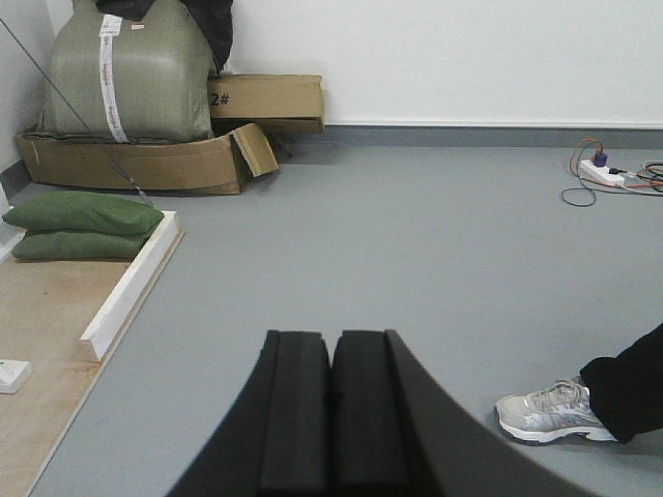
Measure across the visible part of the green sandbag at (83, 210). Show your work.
True size: about 12.5 cm
Opposite edges: (82, 229), (84, 192)
Apparent size = sqrt((84 - 82)^2 + (229 - 192)^2) = 37 px
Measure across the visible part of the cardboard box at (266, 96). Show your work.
True size: about 25.6 cm
Opposite edges: (266, 75), (266, 130)
Apparent size = 130 - 75 = 55 px
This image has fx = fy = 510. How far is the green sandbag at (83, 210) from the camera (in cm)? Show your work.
Distance = focal length * true size / apparent size = 510 * 12.5 / 37 = 172.3 cm
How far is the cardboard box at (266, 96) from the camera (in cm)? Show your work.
Distance = focal length * true size / apparent size = 510 * 25.6 / 55 = 237.4 cm
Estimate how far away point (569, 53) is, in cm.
226.3
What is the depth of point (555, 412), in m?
1.10
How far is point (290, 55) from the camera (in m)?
2.36
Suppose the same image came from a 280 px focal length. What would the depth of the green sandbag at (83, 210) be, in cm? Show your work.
Distance = focal length * true size / apparent size = 280 * 12.5 / 37 = 94.6 cm
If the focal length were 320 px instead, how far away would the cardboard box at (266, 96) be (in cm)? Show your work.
Distance = focal length * true size / apparent size = 320 * 25.6 / 55 = 148.9 cm
